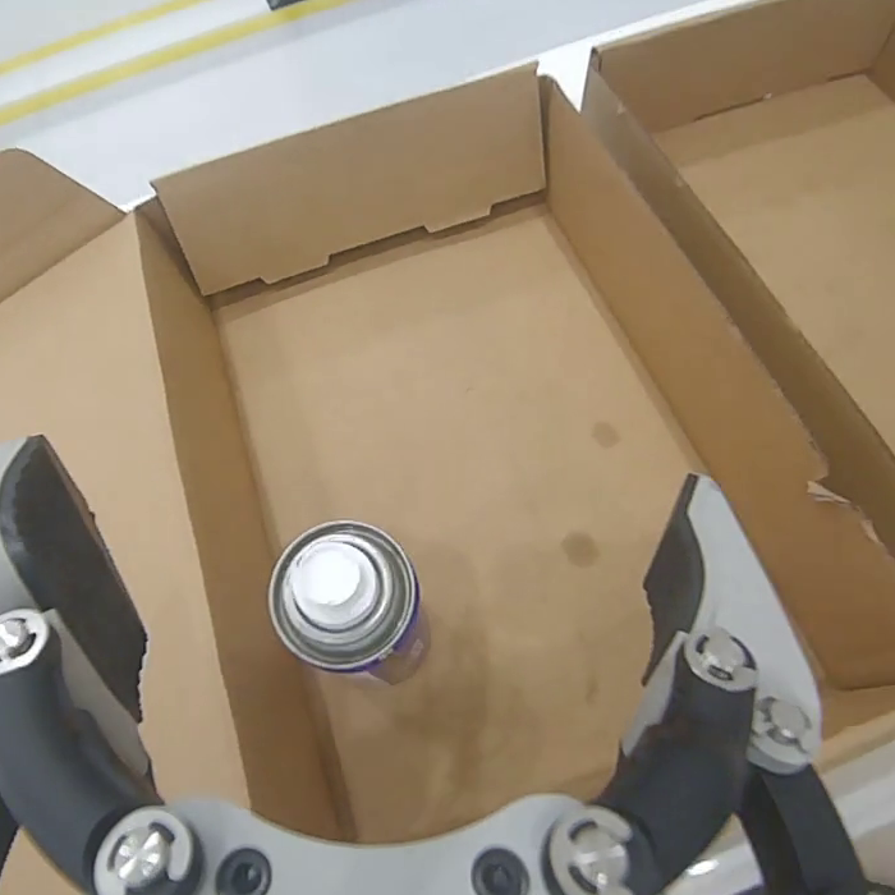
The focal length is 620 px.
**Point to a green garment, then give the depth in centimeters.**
I don't see a green garment.

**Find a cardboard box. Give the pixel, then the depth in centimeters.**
356,258, 34.6cm

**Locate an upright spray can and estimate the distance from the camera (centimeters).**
345,609, 16.2cm

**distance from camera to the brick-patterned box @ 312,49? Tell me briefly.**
This photo doesn't show any brick-patterned box.

